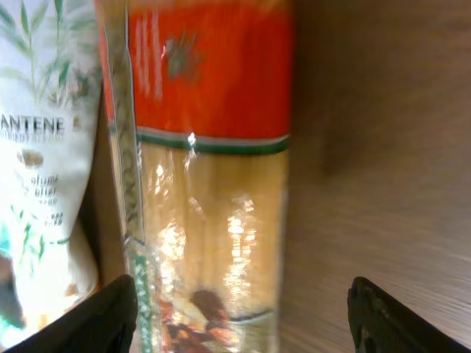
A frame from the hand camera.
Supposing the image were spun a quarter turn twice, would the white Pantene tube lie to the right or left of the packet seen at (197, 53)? right
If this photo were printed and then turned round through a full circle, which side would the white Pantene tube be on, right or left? left
